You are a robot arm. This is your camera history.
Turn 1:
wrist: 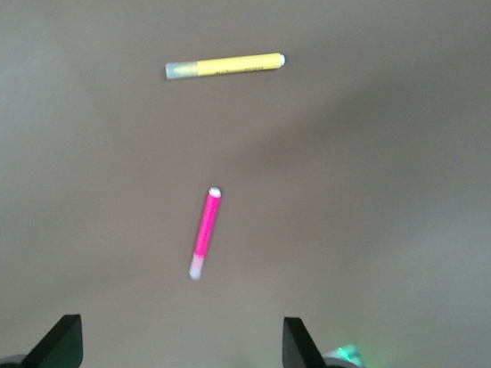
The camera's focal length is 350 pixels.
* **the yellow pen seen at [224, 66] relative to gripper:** right 3.1 centimetres / up 18.1 centimetres / forward 24.2 centimetres
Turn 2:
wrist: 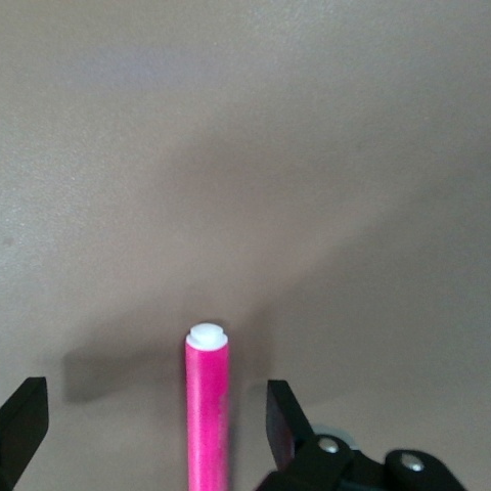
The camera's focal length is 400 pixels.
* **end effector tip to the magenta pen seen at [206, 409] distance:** 2.3 centimetres
